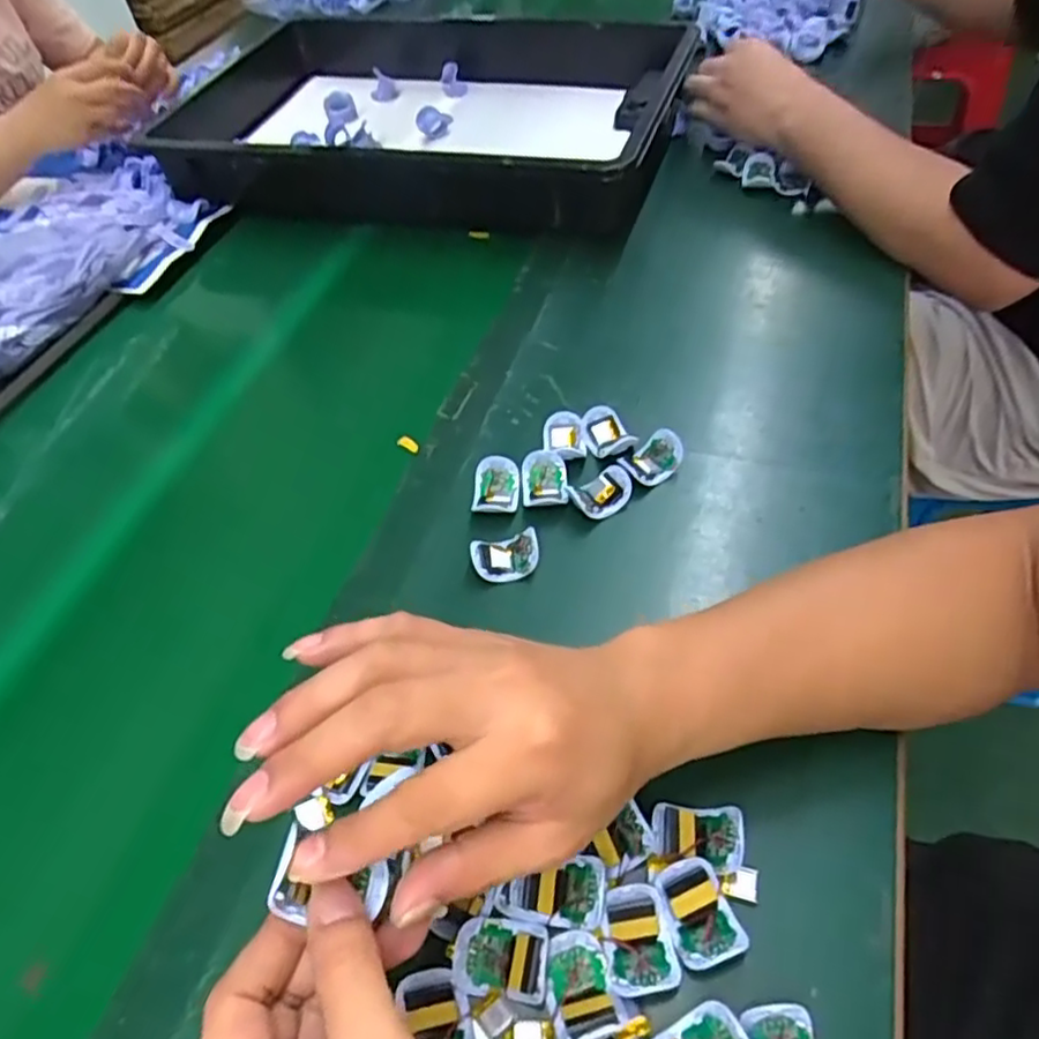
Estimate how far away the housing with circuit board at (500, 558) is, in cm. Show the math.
Edge pixels: (471, 566), (539, 549)
Physical size ~ 4.5 cm
Size in the image = sqrt((539 - 471)**2 + (566 - 549)**2) = 70 px
Focal length ~ 740 px
Distance = focal length * physical size / size in the image = 740 * 4.5 / 70 = 47.6 cm
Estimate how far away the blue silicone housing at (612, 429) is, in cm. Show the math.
Edge pixels: (586, 412), (621, 454)
Physical size ~ 4.0 cm
Size in the image = sqrt((621 - 586)**2 + (454 - 412)**2) = 55 px
Distance = focal length * physical size / size in the image = 740 * 4.0 / 55 = 53.8 cm
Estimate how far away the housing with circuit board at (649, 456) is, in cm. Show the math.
Edge pixels: (632, 478), (681, 440)
Physical size ~ 4.3 cm
Size in the image = sqrt((681 - 632)**2 + (478 - 440)**2) = 62 px
Distance = focal length * physical size / size in the image = 740 * 4.3 / 62 = 51.3 cm
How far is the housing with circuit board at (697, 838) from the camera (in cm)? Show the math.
Edge pixels: (652, 836), (745, 836)
Physical size ~ 4.4 cm
Size in the image = 745 - 652 = 93 px
Distance = focal length * physical size / size in the image = 740 * 4.4 / 93 = 35.0 cm
